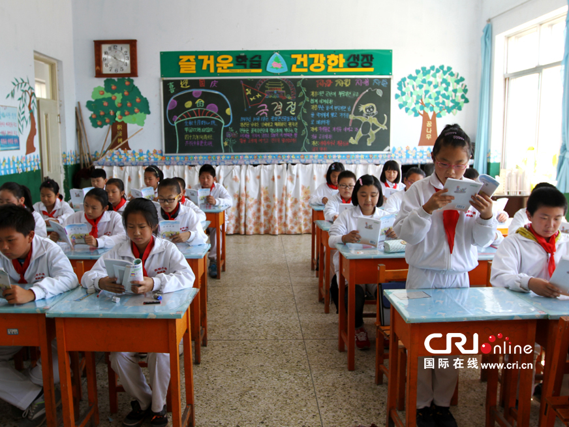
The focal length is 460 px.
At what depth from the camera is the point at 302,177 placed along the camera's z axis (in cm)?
712

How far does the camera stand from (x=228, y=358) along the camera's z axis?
301cm

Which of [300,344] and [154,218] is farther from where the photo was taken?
[300,344]

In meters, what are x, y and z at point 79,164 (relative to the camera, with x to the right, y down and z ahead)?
(-3.06, -0.73, 6.87)

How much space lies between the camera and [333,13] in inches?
271

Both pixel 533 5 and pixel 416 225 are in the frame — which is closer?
pixel 416 225

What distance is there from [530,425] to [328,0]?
6255 millimetres

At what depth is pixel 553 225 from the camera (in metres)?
2.27

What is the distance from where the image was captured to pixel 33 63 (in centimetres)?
558

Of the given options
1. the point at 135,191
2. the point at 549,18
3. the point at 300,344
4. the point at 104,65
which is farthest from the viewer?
the point at 104,65

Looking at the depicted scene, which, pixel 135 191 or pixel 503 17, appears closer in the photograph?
pixel 135 191

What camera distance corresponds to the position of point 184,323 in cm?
210

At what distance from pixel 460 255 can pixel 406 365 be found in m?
0.57

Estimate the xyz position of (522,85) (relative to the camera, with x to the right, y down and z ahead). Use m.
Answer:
(3.21, -1.73, 6.31)

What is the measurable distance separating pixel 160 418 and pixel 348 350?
1164 millimetres

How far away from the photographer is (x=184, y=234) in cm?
322

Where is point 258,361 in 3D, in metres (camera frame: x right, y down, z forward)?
(-0.17, 0.95, 2.96)

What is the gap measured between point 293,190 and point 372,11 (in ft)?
9.54

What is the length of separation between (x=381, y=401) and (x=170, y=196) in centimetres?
207

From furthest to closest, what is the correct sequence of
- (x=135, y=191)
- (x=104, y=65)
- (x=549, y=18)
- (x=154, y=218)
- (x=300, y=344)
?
(x=104, y=65) > (x=549, y=18) > (x=135, y=191) > (x=300, y=344) > (x=154, y=218)

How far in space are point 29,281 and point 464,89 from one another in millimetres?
6641

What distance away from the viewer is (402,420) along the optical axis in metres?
2.21

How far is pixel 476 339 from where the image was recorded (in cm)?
186
